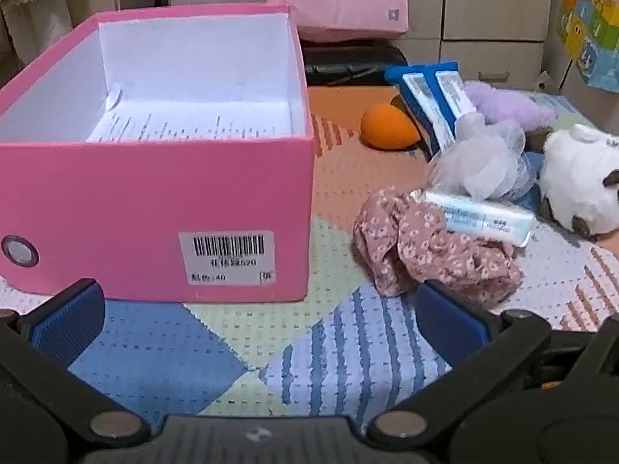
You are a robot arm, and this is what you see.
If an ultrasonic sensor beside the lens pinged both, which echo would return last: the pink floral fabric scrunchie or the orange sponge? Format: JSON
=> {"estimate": "the orange sponge"}
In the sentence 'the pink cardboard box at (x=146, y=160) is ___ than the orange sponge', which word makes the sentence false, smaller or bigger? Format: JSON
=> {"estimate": "smaller"}
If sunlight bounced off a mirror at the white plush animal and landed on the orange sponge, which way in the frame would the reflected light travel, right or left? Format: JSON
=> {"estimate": "left"}
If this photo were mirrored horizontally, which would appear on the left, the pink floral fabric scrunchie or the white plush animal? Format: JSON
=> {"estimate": "the white plush animal"}
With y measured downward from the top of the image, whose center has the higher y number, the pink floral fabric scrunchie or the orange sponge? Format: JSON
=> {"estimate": "the pink floral fabric scrunchie"}
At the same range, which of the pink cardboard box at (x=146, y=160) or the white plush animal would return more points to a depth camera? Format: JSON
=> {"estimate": "the pink cardboard box"}
